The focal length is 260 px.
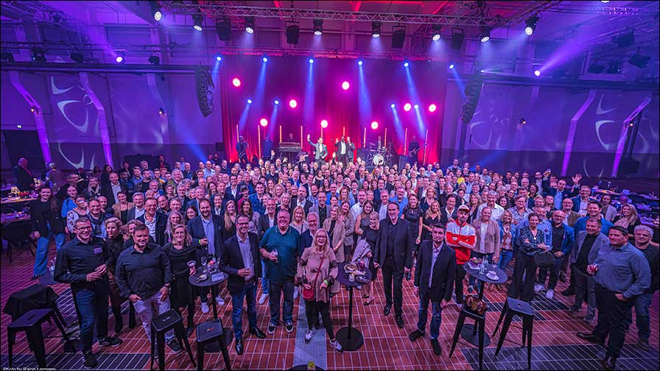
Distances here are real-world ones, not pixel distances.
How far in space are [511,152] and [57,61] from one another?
25.8m

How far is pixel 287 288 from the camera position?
4.18m

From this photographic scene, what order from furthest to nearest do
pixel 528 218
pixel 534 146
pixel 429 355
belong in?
pixel 534 146
pixel 528 218
pixel 429 355

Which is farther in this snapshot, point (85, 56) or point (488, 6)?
point (85, 56)

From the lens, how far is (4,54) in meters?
11.7

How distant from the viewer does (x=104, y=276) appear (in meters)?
3.86

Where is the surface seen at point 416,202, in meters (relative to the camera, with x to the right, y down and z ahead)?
(1.94, 0.37, 5.90)

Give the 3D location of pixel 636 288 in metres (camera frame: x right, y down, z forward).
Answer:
(4.10, 1.38, 3.53)

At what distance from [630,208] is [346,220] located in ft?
19.4

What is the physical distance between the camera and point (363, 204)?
568 centimetres

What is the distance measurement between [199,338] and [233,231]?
2.14 meters

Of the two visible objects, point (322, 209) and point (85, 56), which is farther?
point (85, 56)

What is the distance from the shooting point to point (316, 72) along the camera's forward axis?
14.9 meters

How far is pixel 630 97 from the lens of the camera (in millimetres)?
15797

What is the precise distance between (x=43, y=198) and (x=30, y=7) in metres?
9.65

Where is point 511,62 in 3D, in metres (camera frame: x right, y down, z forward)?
(10.11, -6.87, 14.67)

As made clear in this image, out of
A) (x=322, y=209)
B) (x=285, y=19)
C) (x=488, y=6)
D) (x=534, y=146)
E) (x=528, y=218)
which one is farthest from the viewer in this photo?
(x=534, y=146)

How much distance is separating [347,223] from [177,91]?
48.0ft

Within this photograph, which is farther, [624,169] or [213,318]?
[624,169]

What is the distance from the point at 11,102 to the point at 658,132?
35.9m

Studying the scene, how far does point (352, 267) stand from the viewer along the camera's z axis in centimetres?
405

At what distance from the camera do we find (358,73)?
49.3 ft

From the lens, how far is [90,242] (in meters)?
3.67
